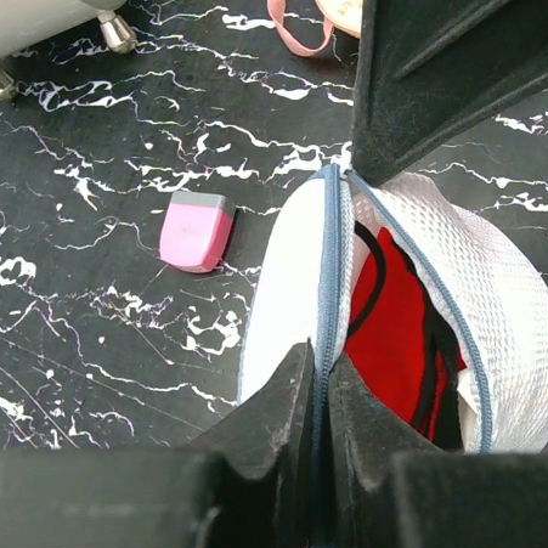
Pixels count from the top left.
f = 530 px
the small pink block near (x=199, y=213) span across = 4.6 centimetres
